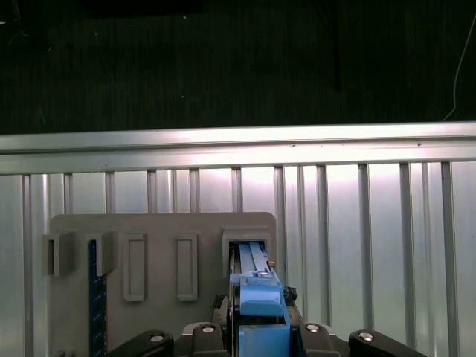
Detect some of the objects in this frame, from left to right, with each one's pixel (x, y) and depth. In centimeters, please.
- dark blue strip: [97, 293], 25.0 cm
- gray plastic holder: [164, 271], 26.2 cm

